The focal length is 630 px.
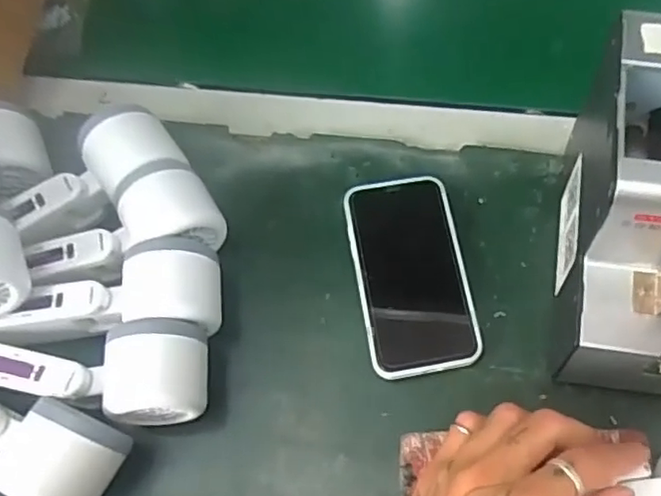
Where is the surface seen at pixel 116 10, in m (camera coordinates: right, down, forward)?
(-0.176, -0.198, 0.601)

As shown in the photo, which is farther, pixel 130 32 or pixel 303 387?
pixel 130 32

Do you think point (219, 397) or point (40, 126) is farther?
point (40, 126)

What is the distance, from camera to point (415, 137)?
1.633 feet

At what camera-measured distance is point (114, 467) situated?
0.389 metres

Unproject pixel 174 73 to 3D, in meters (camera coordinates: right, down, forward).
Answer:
(-0.138, -0.158, 0.637)

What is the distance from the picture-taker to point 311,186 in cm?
49.1

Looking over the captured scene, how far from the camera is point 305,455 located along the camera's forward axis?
15.73 inches

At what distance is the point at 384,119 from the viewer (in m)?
0.511

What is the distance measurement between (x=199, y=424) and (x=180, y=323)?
0.067 m

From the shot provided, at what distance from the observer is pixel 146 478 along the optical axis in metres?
0.407

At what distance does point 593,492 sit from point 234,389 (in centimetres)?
24.2

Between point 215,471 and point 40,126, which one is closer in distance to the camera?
point 215,471

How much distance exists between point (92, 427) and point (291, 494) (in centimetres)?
12.2

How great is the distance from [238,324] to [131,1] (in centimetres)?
32.7

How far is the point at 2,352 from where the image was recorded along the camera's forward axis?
0.413 meters

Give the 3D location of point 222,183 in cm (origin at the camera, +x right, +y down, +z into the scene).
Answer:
(-7.7, -4.6, 49.9)

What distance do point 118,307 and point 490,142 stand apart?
0.290 meters

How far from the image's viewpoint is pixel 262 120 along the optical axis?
511 mm

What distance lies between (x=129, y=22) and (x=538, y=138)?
36.8 cm

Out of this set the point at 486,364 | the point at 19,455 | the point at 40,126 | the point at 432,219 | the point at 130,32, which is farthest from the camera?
the point at 130,32

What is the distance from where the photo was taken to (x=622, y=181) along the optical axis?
0.297 m

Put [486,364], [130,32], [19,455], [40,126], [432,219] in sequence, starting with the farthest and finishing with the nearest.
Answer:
[130,32] > [40,126] > [432,219] > [486,364] > [19,455]
